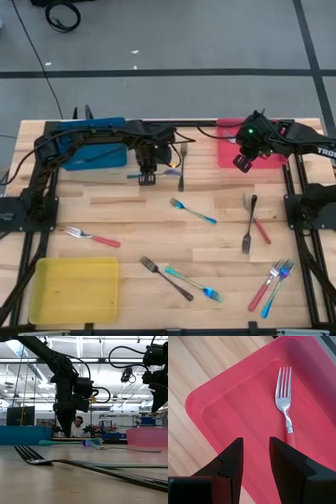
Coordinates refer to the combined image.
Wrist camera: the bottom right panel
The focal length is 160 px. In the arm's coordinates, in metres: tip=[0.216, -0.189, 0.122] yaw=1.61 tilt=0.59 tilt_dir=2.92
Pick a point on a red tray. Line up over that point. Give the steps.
Red tray: at (233, 399)
Where the gripper would land: (235, 446)
Offset right in the picture ≈ -0.003 m
Offset up in the picture ≈ 0.068 m
Picture right, in the arm's axes = (cos(yaw), sin(yaw)) = (cos(1.61), sin(1.61)) = (-0.039, 0.999)
Picture up, in the arm's axes = (-sin(yaw), cos(yaw)) = (-0.999, -0.039)
Move = offset right * picture right + offset up * picture up = -0.003 * (-0.039, 0.999) + 0.068 * (-0.999, -0.039) = (-0.068, -0.006) m
Goal = tip + move = (0.216, -0.189) + (-0.068, -0.006) = (0.148, -0.195) m
Distance to move = sqrt((-0.068)^2 + (-0.006)^2) = 0.068 m
Lined up to begin with (within 0.02 m)? 0.068 >= 0.02, so no
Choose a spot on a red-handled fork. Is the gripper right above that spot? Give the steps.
Red-handled fork: at (285, 410)
Where the gripper would land: (235, 446)
Offset right in the picture ≈ 0.077 m
Offset up in the picture ≈ 0.055 m
Picture right, in the arm's axes = (cos(yaw), sin(yaw)) = (cos(1.61), sin(1.61)) = (-0.039, 0.999)
Picture up, in the arm's axes = (-sin(yaw), cos(yaw)) = (-0.999, -0.039)
Move = offset right * picture right + offset up * picture up = 0.077 * (-0.039, 0.999) + 0.055 * (-0.999, -0.039) = (-0.058, 0.075) m
Goal = tip + move = (0.216, -0.189) + (-0.058, 0.075) = (0.158, -0.114) m
Distance to move = sqrt((-0.058)^2 + 0.075^2) = 0.095 m
Lined up (within 0.02 m)? 0.095 >= 0.02, so no
